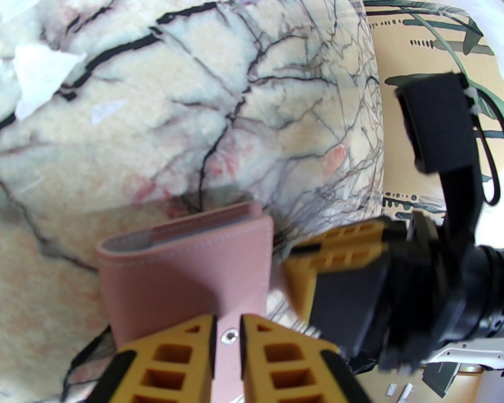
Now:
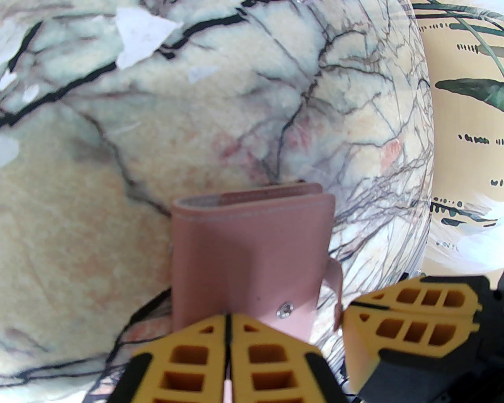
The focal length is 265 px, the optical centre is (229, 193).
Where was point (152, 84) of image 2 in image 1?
[53, 133]
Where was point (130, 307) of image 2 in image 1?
[68, 354]
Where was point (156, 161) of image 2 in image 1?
[64, 216]
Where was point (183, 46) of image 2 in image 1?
[86, 83]
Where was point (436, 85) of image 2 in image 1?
[386, 81]
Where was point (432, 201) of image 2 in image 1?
[384, 196]
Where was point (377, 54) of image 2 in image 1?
[319, 58]
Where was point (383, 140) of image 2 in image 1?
[325, 148]
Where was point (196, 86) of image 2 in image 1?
[100, 127]
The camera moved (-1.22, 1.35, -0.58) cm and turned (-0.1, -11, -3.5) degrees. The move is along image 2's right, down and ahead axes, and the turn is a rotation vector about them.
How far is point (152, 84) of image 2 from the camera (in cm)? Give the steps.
In image 1: (53, 133)
Lens distortion: too large to triangulate
Depth ≈ 7.2 cm
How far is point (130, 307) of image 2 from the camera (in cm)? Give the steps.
In image 1: (68, 354)
Lens distortion: too large to triangulate
Depth ≈ 7.9 cm
